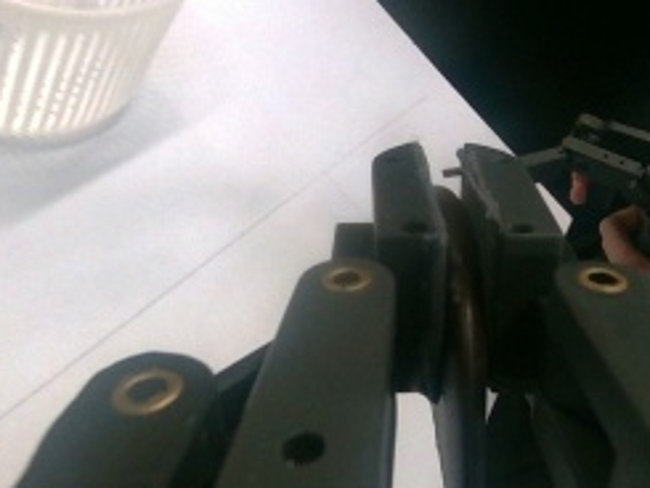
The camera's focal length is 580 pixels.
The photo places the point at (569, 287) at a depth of 7.5 centimeters.
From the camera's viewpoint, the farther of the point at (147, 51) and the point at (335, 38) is the point at (335, 38).
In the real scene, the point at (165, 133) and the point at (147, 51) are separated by 6.1 centimeters, point to point.
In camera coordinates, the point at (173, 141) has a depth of 35.7 centimeters.
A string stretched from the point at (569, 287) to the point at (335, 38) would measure 47.2 centimeters.
